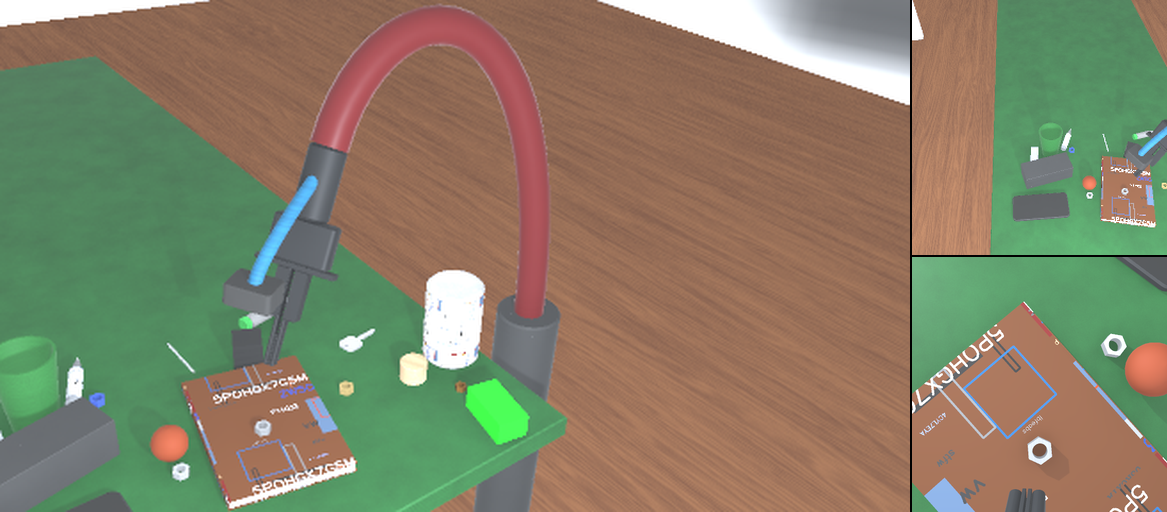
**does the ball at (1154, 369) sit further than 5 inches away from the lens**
yes

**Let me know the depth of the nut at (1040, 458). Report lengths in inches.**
approximately 7.3 inches

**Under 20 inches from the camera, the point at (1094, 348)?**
yes

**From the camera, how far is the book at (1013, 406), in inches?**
approximately 7.6 inches

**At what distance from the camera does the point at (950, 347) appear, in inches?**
approximately 8.2 inches

